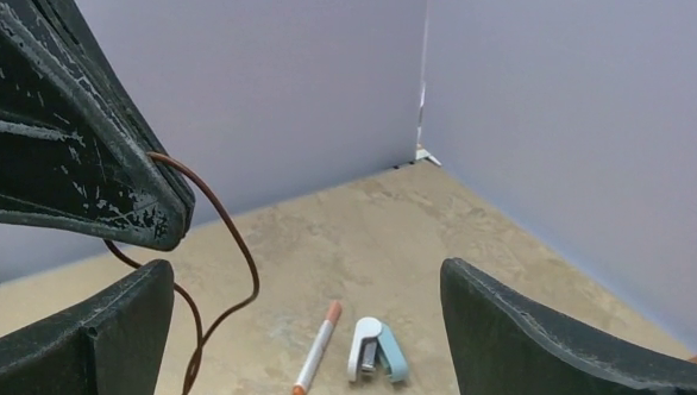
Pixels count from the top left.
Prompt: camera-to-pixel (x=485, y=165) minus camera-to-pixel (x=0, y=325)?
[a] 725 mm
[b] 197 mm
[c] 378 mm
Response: b

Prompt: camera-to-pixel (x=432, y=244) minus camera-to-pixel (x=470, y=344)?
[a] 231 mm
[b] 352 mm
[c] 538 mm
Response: c

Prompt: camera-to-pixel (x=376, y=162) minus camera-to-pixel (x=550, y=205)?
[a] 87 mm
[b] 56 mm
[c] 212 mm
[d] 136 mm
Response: c

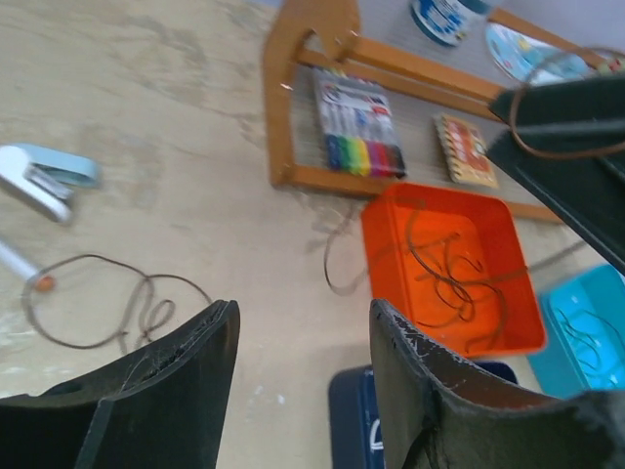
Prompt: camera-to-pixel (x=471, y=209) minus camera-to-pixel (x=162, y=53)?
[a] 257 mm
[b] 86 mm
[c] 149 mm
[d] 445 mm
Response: b

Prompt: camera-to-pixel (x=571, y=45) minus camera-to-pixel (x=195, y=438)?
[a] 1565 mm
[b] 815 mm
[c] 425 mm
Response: c

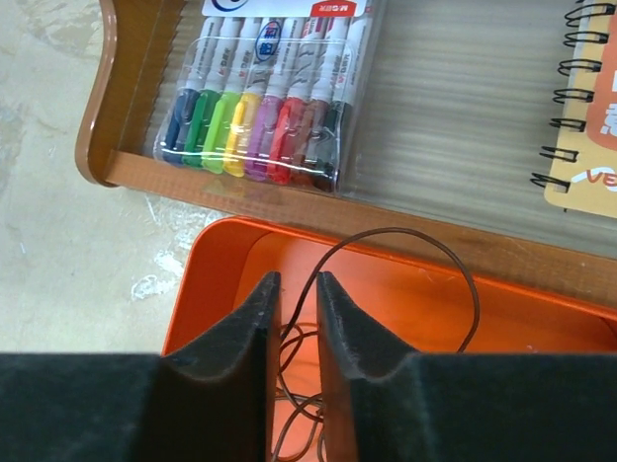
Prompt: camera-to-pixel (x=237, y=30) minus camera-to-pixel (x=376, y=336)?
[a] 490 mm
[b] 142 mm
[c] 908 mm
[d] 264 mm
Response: b

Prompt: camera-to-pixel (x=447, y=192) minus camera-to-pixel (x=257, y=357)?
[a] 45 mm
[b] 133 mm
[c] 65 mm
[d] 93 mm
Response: b

